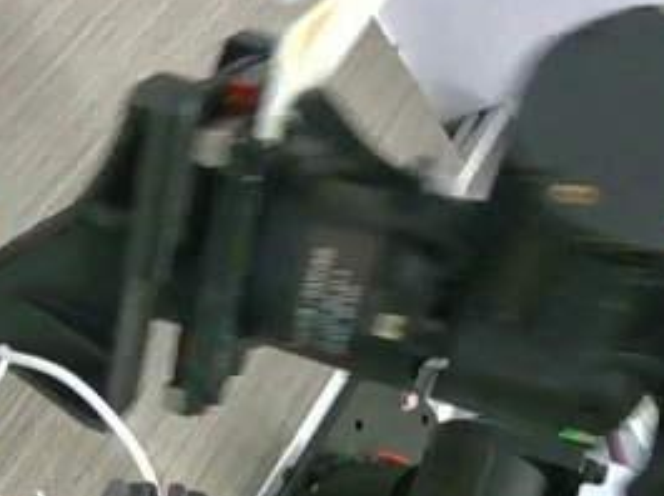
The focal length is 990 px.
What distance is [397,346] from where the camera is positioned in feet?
0.863

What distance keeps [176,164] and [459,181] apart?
42.6cm

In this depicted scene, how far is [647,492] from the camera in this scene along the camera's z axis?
252mm

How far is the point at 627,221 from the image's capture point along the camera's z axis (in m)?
0.191

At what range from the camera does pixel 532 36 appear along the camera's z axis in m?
0.635

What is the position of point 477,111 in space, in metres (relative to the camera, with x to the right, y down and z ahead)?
(0.093, -0.088, 0.688)

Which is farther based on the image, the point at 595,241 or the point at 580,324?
the point at 580,324

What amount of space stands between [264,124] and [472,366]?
0.081m

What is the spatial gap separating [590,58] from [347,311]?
0.089m

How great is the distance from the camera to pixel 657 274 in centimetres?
20.1

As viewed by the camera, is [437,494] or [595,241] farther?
[437,494]

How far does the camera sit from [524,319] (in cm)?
22.9

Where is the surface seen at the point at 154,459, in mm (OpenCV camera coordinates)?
(-83, 99, 449)

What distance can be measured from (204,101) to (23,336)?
0.095m

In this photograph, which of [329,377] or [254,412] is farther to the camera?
[329,377]

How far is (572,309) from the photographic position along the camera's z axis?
0.716ft

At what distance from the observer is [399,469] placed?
48.0 cm

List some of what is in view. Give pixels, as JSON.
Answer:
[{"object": "white cable", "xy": [96, 402]}]
